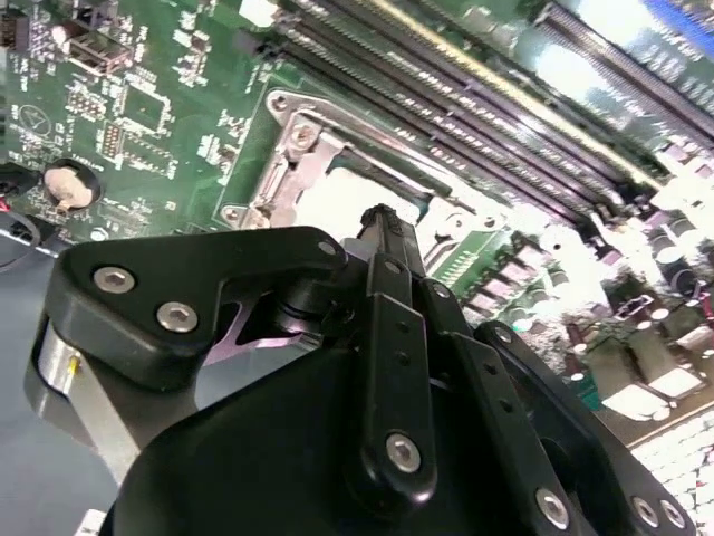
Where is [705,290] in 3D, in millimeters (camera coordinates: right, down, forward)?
(139, 10, 173)

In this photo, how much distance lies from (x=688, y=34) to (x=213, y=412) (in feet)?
0.554

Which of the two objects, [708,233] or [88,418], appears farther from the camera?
[708,233]

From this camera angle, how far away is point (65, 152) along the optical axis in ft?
0.609

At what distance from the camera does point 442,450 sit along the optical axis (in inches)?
3.09

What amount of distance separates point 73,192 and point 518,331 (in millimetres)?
210

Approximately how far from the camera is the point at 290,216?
184 mm

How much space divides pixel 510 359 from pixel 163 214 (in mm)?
161

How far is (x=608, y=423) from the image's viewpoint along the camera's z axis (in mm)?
222

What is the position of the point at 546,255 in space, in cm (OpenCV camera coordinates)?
(8.2, -0.4, 18.9)

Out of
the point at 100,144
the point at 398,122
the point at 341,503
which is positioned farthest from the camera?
the point at 100,144

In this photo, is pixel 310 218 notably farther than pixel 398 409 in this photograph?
Yes

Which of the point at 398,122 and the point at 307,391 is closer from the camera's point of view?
the point at 307,391

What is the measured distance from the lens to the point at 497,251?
0.630ft

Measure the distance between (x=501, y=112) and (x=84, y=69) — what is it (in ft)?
0.504

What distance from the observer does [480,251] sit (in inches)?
7.61

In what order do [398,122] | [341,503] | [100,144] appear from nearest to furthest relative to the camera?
[341,503] < [398,122] < [100,144]

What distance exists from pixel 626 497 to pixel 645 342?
15.0cm

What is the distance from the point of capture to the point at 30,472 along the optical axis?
0.503ft

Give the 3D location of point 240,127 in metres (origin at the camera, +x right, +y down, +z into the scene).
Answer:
(-0.044, -0.053, 0.170)

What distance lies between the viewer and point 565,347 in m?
0.224

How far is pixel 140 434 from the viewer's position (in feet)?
0.216

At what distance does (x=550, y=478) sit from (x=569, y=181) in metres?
0.124
